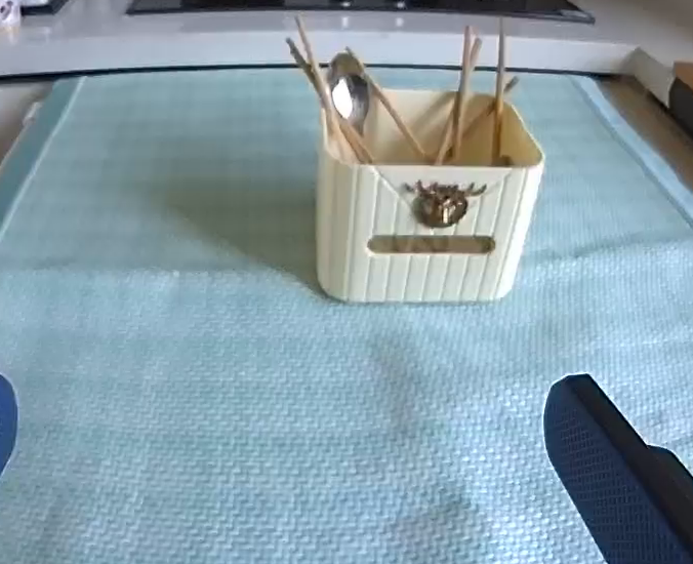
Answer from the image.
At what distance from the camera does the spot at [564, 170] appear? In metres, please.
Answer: 0.680
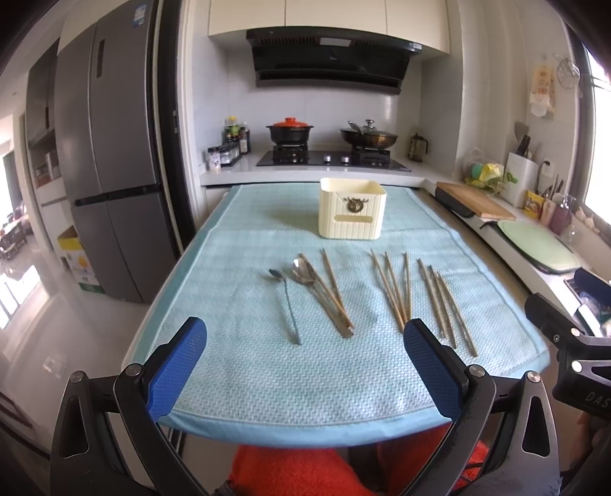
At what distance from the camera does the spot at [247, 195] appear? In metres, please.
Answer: 0.869
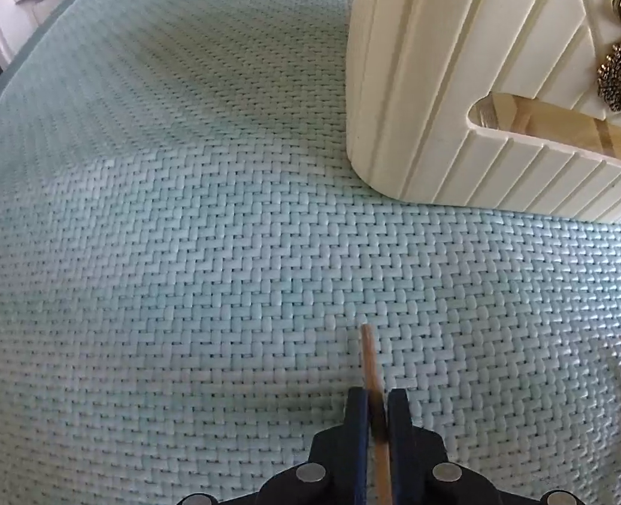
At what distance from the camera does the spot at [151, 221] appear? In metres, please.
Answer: 0.153
